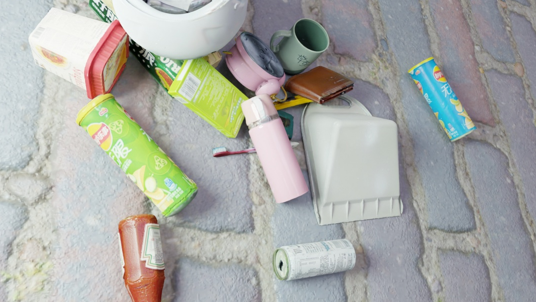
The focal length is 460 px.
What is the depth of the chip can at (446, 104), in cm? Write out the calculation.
Edges: (419, 62), (465, 135)
True span across the view ≈ 21.8 cm
Span in the image = √((465 − 419)² + (135 − 62)²) = 86 px
Distance from the camera = focal length × true span ÷ span in the image = 460 × 21.8 ÷ 86 = 116.6 cm
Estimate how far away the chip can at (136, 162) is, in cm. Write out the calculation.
Edges: (88, 103), (186, 206)
True span across the view ≈ 23.0 cm
Span in the image = √((186 − 88)² + (206 − 103)²) = 142 px
Distance from the camera = focal length × true span ÷ span in the image = 460 × 23.0 ÷ 142 = 74.5 cm
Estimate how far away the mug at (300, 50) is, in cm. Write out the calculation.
Edges: (278, 58), (325, 29)
True span across the view ≈ 11.7 cm
Span in the image = √((325 − 278)² + (58 − 29)²) = 55 px
Distance from the camera = focal length × true span ÷ span in the image = 460 × 11.7 ÷ 55 = 97.9 cm
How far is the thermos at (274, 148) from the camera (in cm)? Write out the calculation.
Edges: (254, 96), (294, 198)
True span across the view ≈ 20.2 cm
Span in the image = √((294 − 254)² + (198 − 96)²) = 110 px
Distance from the camera = focal length × true span ÷ span in the image = 460 × 20.2 ÷ 110 = 84.5 cm
